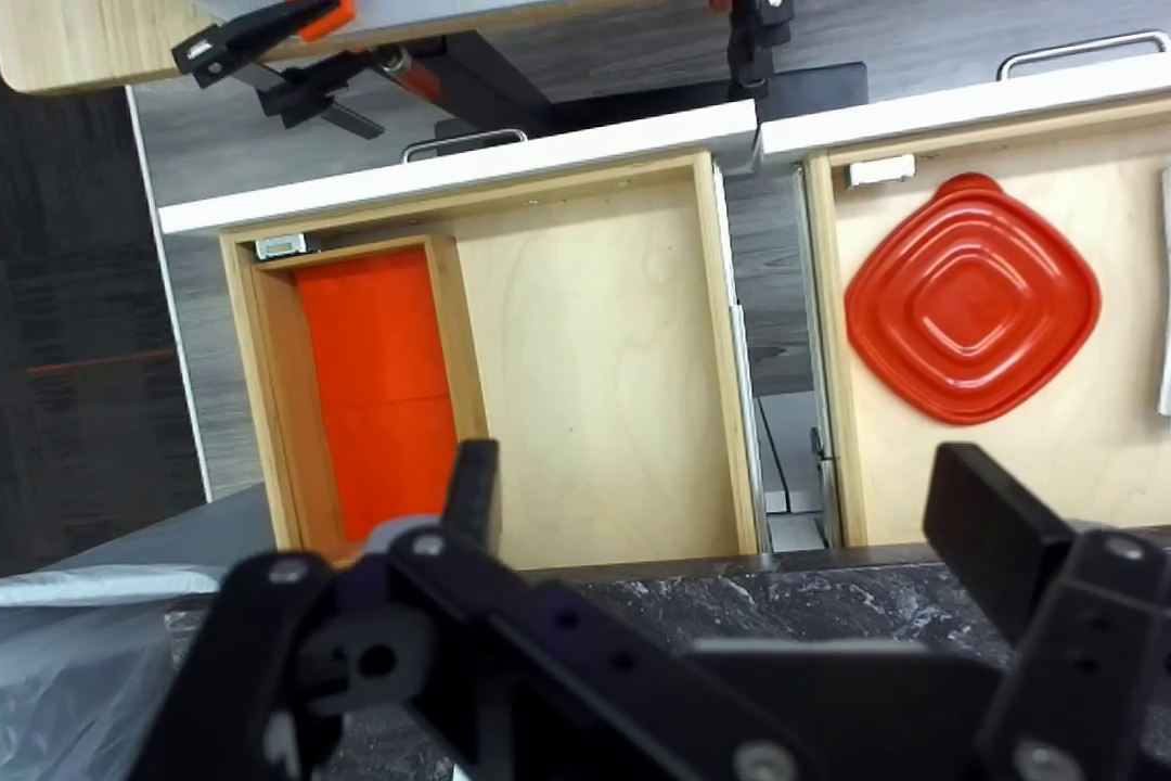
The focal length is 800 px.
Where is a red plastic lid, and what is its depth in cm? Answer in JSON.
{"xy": [970, 303], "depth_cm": 59.9}
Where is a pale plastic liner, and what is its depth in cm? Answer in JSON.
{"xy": [75, 585], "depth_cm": 81.7}
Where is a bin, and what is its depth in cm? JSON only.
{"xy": [49, 685], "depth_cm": 94.9}
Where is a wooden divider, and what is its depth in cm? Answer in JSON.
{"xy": [458, 335], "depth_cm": 65.0}
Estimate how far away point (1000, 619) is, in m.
0.135
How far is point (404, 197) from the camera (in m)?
0.581
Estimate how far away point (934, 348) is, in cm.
60.5
